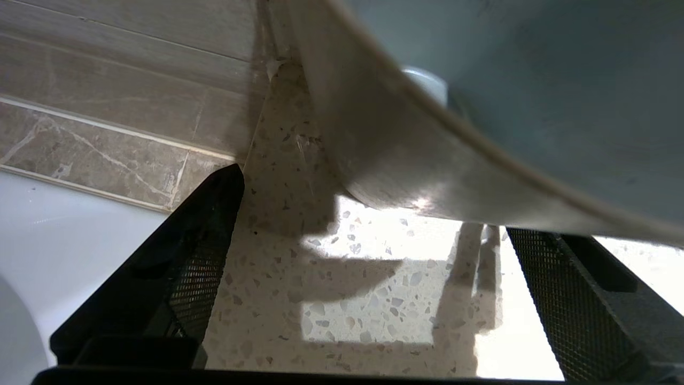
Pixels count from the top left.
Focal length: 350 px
> What's the distance from my viewpoint to the point at (x=274, y=310)?
128 mm
> Work out how far the point at (x=452, y=226) is from the camera's viewpoint.
135 mm
> In this picture, how far from the camera is the point at (x=285, y=29)?
118 mm
> the point at (x=85, y=153) or the point at (x=286, y=67) nearer to camera
the point at (x=286, y=67)
> How far away does the point at (x=188, y=153) sit from the point where this was shot?
402 mm
> How far does the point at (x=141, y=266) lie from the point of view of this shot?
79 mm
> How much distance lies between the point at (x=141, y=266) and the point at (x=274, y=310), point to point?
59 mm
> How much is the distance from the point at (x=85, y=153) to the point at (x=452, y=226)?
436 mm
